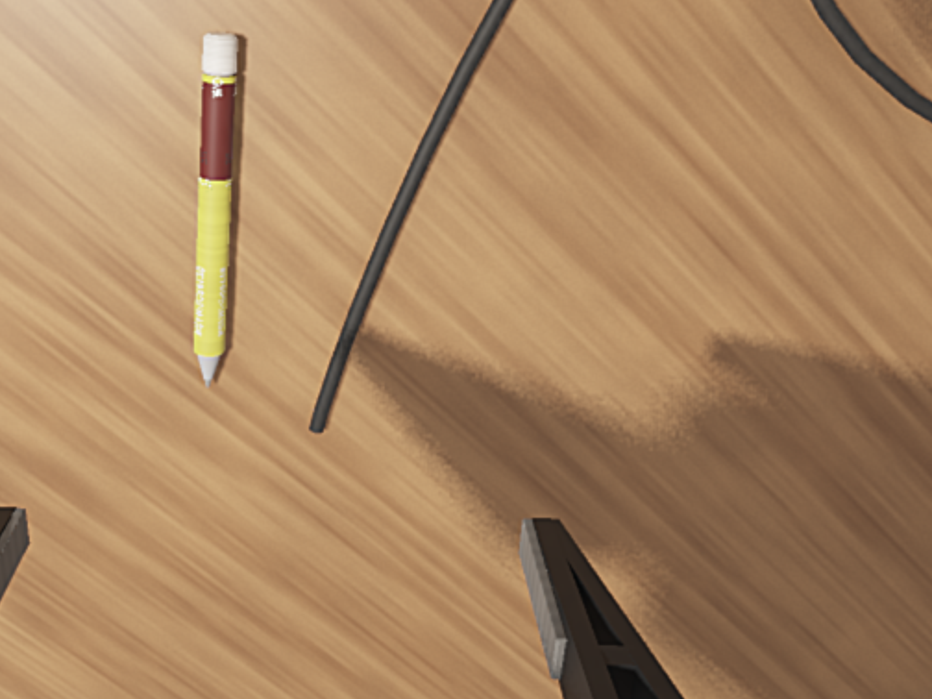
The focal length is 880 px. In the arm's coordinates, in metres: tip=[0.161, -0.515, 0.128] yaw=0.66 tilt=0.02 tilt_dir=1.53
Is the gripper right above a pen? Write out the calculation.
Pen: pixel (215, 196)
Going straight down, the gripper lands at: (305, 247)
Gap right in the picture ~ -0.024 m
Gap up in the picture ~ 0.018 m
Picture right, in the arm's axes = (cos(yaw), sin(yaw)) = (cos(0.66), sin(0.66)) = (0.790, 0.613)
Picture up, in the arm's axes = (-sin(yaw), cos(yaw)) = (-0.613, 0.790)
Move = gap right * picture right + gap up * picture up = -0.024 * (0.790, 0.613) + 0.018 * (-0.613, 0.790) = (-0.030, 0.000) m
New position = tip + move = (0.161, -0.515) + (-0.030, 0.000) = (0.131, -0.515) m
Length of the move = sqrt((-0.030)**2 + 0.000**2) = 0.030 m
Lined up (within 0.02 m)? 0.030 >= 0.02, so no
